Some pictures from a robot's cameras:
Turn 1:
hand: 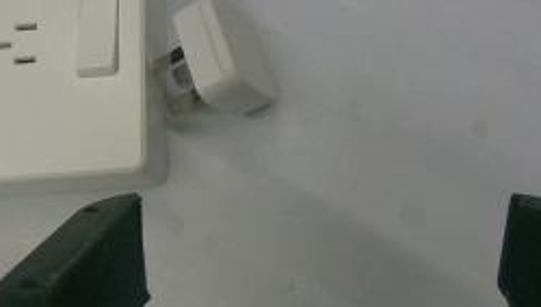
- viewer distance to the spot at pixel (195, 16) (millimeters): 158
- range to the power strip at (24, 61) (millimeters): 170
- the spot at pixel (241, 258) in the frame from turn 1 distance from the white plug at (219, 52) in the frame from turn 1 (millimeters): 73
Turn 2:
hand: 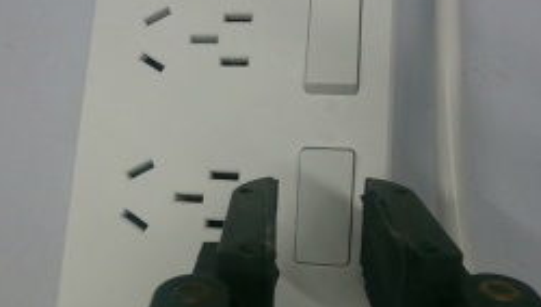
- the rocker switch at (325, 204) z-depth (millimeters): 117
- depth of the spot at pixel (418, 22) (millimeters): 148
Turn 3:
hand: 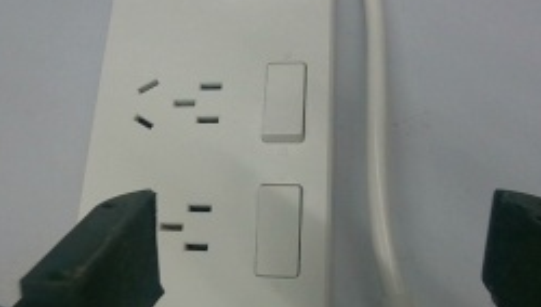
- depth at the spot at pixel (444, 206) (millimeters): 165
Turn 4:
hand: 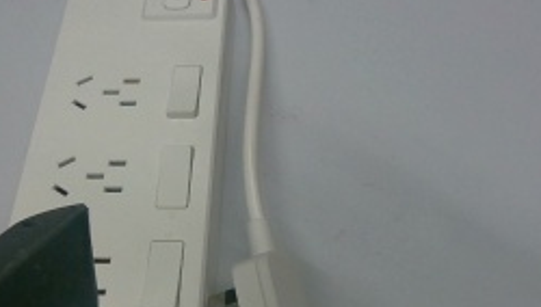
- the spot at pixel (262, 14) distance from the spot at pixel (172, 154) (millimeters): 109
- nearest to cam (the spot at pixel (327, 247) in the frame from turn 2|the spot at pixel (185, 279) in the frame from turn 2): spot at pixel (185, 279) in the frame from turn 2
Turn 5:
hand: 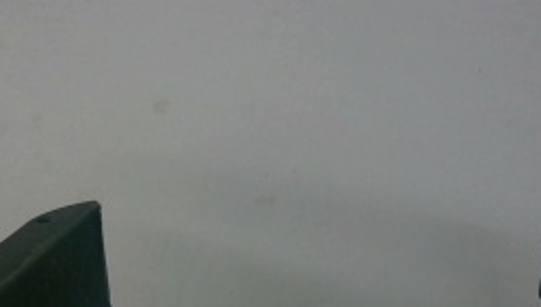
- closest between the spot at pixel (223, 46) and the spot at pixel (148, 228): spot at pixel (148, 228)
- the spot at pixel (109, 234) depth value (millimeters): 150
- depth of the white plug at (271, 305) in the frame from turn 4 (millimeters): 167
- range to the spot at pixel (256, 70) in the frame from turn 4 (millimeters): 243
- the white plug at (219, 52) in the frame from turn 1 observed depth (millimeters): 153
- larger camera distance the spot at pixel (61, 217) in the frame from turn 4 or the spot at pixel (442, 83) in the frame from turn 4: spot at pixel (442, 83) in the frame from turn 4
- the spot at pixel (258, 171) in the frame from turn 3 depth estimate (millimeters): 155
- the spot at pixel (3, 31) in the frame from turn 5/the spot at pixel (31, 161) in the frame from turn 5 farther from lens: spot at pixel (3, 31) in the frame from turn 5
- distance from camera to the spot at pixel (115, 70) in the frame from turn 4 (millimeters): 235
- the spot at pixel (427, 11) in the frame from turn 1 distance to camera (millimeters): 190
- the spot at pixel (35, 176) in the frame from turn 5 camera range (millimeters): 167
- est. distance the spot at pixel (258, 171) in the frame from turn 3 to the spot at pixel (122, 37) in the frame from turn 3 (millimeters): 78
